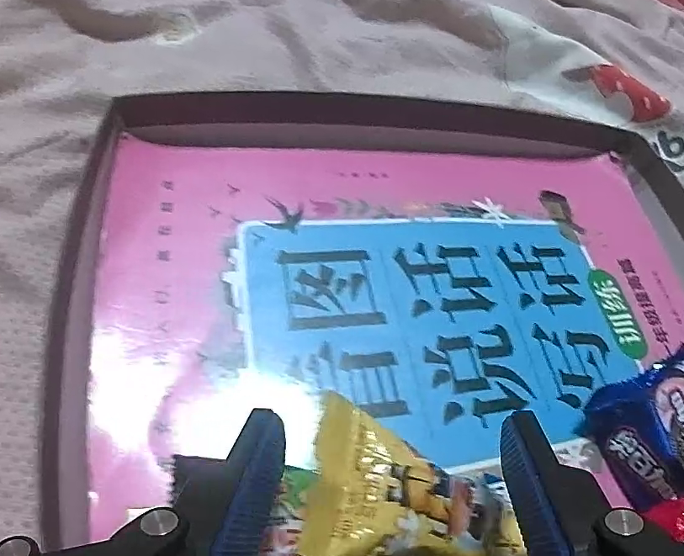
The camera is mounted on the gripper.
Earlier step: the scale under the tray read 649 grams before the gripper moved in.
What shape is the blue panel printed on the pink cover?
The blue panel is rectangular.
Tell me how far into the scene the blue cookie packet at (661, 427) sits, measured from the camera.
Approximately 157 millimetres.
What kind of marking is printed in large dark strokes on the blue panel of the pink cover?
Chinese characters
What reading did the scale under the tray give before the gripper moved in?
The scale read 649 grams.
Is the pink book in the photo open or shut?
The pink book is shut, with its cover showing.
